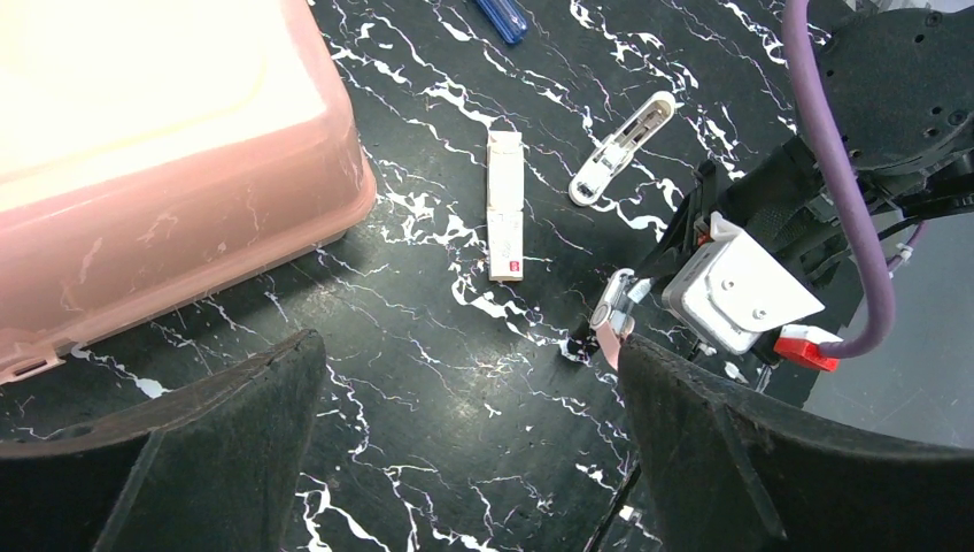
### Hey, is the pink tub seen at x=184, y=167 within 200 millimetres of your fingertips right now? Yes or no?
yes

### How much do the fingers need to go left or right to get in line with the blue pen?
right by 33 millimetres

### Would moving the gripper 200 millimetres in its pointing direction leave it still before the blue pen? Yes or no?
yes

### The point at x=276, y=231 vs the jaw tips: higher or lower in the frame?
higher

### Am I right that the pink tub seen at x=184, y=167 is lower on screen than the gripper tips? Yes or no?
no

